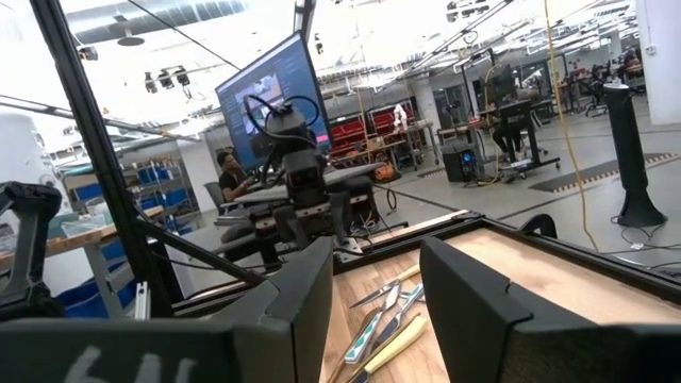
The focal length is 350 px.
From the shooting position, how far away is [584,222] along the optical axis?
8.329 ft

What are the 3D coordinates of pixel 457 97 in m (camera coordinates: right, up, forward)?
(1.754, 1.509, 5.411)

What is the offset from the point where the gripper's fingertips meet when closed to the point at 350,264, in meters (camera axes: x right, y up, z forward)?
(0.001, -0.136, 0.642)

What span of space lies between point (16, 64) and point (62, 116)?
0.681 metres

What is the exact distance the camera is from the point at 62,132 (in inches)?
165.59

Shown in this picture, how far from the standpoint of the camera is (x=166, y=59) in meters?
4.900

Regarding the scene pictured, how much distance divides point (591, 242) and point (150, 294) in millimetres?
2534

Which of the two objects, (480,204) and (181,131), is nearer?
(480,204)

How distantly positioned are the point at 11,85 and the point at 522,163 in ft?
19.149

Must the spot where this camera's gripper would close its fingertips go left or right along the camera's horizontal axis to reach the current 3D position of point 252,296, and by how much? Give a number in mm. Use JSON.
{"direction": "left", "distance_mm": 29}

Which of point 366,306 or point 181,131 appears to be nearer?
point 366,306

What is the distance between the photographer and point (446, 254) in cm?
8.8

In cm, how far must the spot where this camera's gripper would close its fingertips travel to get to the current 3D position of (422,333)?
39.6

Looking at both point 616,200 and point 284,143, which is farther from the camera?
point 616,200

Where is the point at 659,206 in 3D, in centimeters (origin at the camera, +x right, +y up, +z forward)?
(226.9, -9.9, 246.6)

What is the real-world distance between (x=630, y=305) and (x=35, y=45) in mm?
5415

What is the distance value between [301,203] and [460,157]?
4.588 metres

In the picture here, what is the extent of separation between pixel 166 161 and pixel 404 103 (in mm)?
3756

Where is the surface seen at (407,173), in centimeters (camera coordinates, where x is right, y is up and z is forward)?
(101.8, 32.0, 572.0)

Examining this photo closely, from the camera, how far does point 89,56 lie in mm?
4467

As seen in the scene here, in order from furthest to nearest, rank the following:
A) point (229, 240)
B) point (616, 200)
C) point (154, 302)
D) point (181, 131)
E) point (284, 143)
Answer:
point (181, 131) > point (616, 200) > point (229, 240) > point (154, 302) > point (284, 143)

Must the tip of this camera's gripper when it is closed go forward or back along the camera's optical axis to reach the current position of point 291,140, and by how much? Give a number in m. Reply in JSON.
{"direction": "forward", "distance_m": 0.406}

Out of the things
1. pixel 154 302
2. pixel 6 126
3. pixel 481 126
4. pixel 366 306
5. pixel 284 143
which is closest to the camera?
pixel 284 143

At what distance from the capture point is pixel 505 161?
14.894 ft

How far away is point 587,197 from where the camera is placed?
303.9 centimetres

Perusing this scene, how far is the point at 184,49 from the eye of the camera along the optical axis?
490.5 centimetres

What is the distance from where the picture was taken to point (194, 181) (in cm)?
537.6
